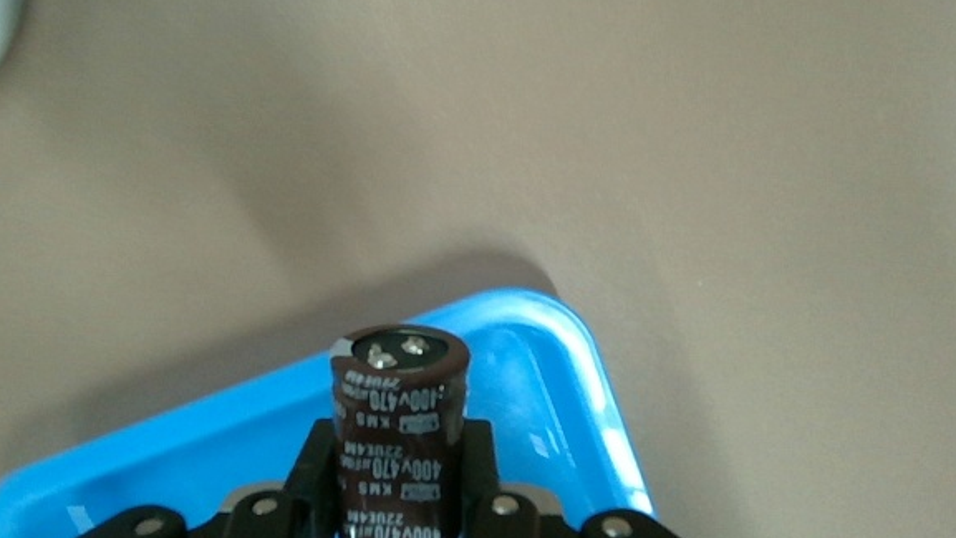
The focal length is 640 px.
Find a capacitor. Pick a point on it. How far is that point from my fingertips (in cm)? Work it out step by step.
Where the fingertips would meet: at (400, 479), depth ≈ 16.4 cm
Capacitor: at (396, 371), depth ≈ 12.6 cm
Forward = object depth - fingertip depth = 12.6 - 16.4 = -3.8 cm
Right of the fingertips ≈ 0.2 cm
Down from the fingertips ≈ -3.6 cm
Distance = √(forward² + right² + down²) = √((-3.8)² + 0.2² + (-3.6)²) = 5.2 cm
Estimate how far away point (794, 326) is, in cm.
28.7
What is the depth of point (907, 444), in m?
0.301
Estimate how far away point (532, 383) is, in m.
0.282
